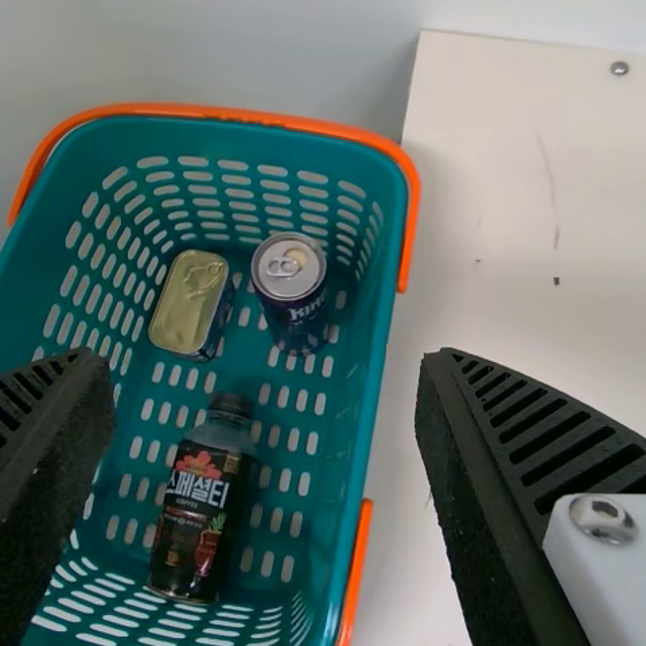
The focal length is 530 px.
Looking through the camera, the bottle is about sixteen inches away.
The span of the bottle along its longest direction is six inches.
